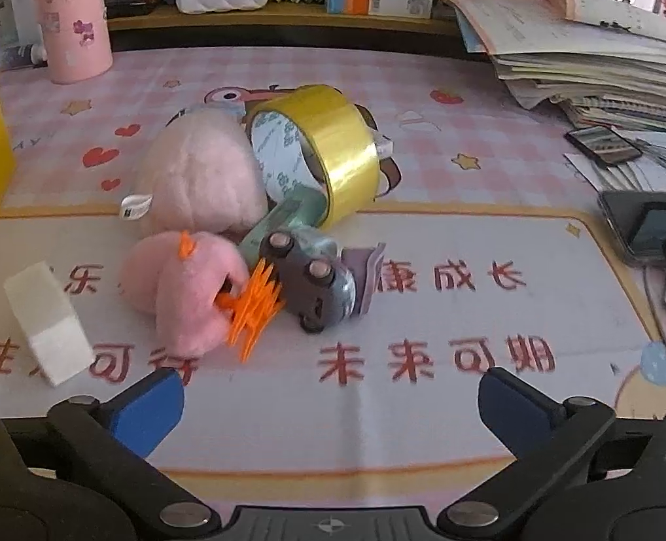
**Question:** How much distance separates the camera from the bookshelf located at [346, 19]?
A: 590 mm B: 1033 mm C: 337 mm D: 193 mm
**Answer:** A

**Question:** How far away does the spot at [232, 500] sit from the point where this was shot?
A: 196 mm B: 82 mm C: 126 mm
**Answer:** A

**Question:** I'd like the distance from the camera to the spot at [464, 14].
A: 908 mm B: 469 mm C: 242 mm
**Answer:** B

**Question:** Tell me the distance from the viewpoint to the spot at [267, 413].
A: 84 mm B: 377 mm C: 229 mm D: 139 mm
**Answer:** C

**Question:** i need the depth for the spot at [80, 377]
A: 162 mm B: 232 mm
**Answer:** B

